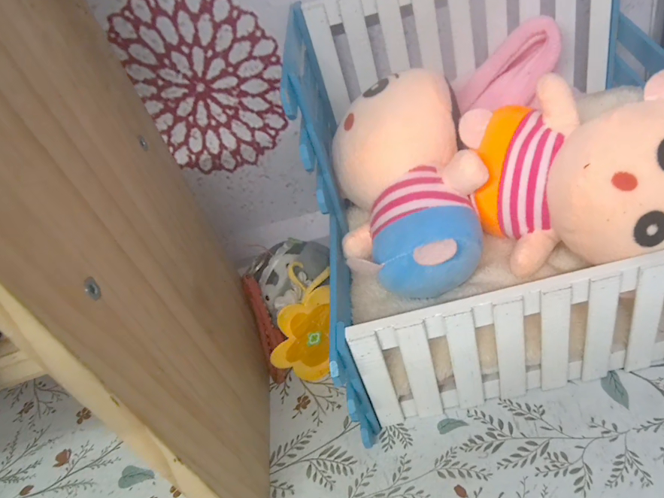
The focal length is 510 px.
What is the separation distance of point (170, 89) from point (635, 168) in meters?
0.417

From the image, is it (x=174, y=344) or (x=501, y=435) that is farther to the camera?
(x=501, y=435)

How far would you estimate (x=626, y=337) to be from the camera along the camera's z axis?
32.9 centimetres

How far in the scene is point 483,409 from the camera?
36.1 cm

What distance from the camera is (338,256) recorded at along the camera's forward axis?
1.302 ft

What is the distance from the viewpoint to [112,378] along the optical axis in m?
0.235

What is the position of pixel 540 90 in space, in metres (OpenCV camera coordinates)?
(0.146, -0.101, 0.341)

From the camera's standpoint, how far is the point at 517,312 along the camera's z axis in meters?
0.307

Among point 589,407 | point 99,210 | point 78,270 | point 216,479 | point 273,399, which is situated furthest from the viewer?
point 273,399

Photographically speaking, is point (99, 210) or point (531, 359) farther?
point (531, 359)

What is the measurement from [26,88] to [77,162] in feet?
0.112

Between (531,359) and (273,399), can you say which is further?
(273,399)

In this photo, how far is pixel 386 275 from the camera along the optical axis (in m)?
0.364

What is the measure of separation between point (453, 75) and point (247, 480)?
0.372 metres

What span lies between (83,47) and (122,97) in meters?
0.035

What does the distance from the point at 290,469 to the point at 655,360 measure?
0.285m

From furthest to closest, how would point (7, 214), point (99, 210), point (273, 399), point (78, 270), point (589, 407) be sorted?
point (273, 399) → point (589, 407) → point (99, 210) → point (78, 270) → point (7, 214)

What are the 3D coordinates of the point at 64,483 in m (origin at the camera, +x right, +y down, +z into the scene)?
(-0.219, 0.184, 0.441)

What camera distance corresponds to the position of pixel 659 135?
0.286 metres

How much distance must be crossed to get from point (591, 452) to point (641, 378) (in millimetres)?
70

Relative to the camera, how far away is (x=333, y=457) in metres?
0.376

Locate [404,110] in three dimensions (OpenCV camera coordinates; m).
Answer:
(0.056, -0.093, 0.375)

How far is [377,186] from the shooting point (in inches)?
15.10
